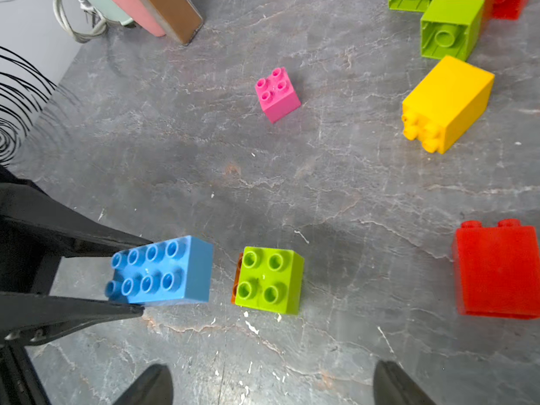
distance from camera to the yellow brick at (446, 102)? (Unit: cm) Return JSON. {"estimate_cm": 17.4}
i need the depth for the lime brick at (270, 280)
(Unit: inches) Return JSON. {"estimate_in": 6.2}
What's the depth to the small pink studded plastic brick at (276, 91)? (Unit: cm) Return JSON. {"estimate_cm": 25.7}
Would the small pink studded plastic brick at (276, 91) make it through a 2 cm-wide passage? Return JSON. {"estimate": false}
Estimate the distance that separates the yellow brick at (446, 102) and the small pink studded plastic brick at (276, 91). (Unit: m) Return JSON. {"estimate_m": 0.136}
